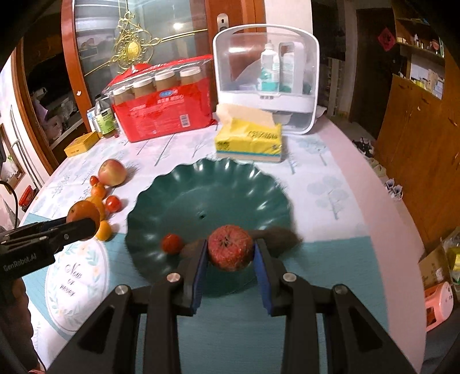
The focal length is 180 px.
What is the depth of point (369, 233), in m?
0.213
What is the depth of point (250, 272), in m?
0.176
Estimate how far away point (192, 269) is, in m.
0.082
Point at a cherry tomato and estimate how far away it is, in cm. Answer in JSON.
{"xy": [112, 203], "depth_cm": 27.4}
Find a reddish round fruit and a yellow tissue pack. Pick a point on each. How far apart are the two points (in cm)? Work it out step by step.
Reddish round fruit: at (230, 249), depth ~ 10.5 cm
Yellow tissue pack: at (241, 139), depth ~ 32.6 cm
Gap across the image ~ 14.6 cm
Depth gap = 32.6 - 10.5 = 22.1 cm
Distance = sqrt(gap across the image**2 + depth gap**2) = sqrt(14.6**2 + 22.1**2) = 26.5 cm
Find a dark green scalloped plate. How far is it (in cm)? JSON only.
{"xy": [201, 196], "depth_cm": 28.8}
